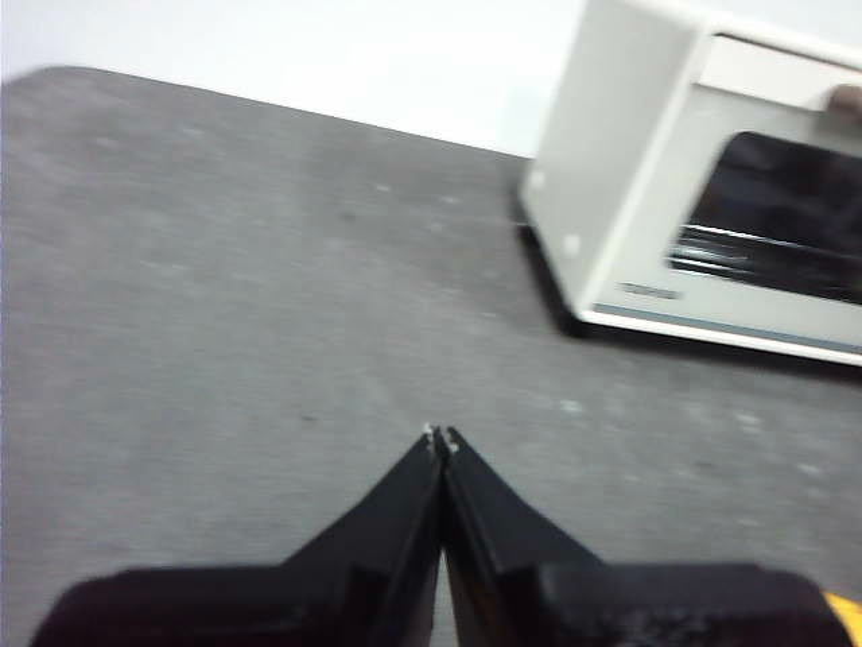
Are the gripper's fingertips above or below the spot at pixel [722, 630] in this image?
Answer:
above
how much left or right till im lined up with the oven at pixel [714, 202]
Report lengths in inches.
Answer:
6.1 right
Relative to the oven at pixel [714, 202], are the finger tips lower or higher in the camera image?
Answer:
lower
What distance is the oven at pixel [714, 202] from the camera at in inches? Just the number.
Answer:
13.8
